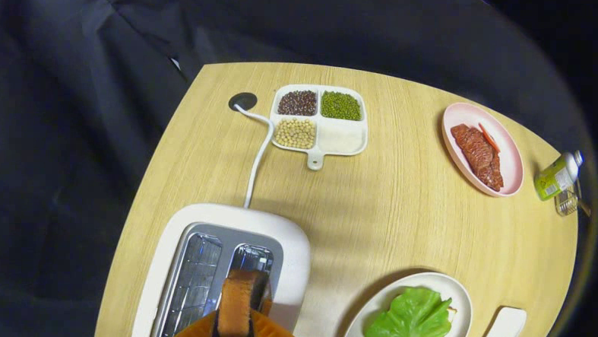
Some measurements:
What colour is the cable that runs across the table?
The cable is white.
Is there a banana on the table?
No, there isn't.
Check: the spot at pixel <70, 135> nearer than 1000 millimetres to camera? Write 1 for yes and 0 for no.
1
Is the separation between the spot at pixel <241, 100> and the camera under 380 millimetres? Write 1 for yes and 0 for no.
0
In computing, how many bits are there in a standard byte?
A standard byte has eight bits.
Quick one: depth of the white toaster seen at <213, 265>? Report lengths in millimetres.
168 millimetres.
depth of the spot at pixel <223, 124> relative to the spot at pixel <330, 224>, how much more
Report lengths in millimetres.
109 millimetres.
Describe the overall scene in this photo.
A light wooden table holds a white toaster, a divided dish of beans or grains, a pink plate of reddish meat-like food and a white dish with a green leaf. A green and white container stands near the right edge. Dark fabric surrounds the table, and an orange and dark object reaches in from the bottom.
